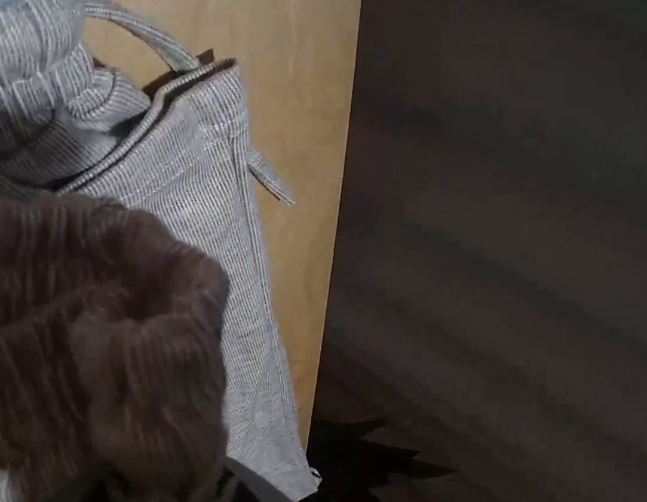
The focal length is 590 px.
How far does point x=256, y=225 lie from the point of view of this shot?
9.9 inches.
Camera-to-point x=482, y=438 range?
45.7 inches.
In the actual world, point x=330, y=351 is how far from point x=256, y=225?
44.5 inches.
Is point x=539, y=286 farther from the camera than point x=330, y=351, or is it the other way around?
Point x=330, y=351.
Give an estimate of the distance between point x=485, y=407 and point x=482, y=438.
3.5 inches.
